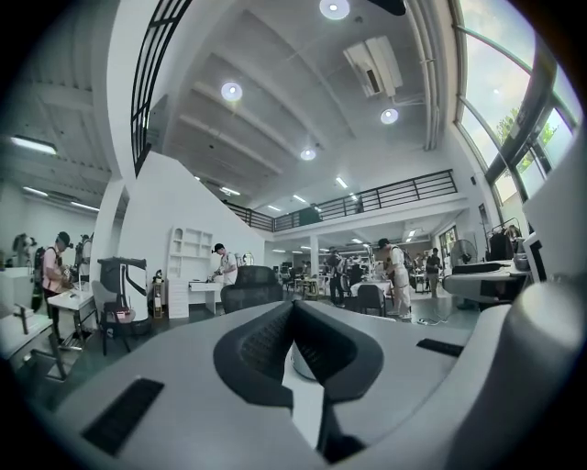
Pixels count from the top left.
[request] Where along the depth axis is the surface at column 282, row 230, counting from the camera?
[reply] 7.22 m.
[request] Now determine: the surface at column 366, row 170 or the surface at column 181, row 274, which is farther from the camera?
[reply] The surface at column 366, row 170.
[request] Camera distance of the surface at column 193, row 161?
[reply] 6.16 m.
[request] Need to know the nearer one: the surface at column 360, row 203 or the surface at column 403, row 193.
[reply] The surface at column 403, row 193.
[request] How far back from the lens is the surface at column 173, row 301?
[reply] 2.17 m.
